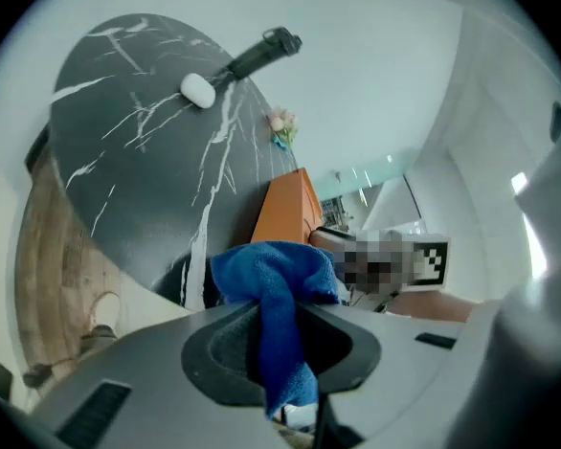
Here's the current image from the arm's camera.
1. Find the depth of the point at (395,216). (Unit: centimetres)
266.6
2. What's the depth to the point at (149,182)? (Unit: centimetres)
8.7
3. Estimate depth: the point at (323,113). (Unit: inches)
43.9
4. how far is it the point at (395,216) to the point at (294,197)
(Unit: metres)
3.464
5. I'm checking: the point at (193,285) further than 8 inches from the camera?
no
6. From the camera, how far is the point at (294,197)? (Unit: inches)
9.0
